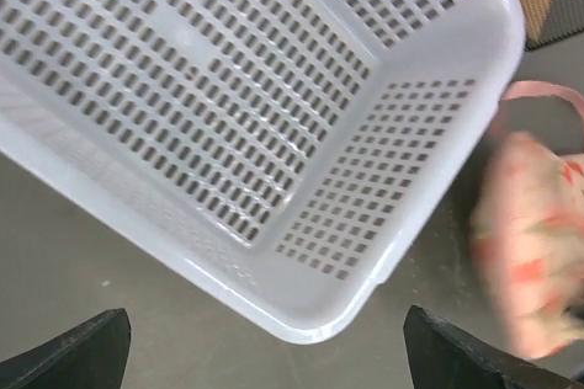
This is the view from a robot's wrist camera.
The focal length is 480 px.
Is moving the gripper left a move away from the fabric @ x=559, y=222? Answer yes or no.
Yes
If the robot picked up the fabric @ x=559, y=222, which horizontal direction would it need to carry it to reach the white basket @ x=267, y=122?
left
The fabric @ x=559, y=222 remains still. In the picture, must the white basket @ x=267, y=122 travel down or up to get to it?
down
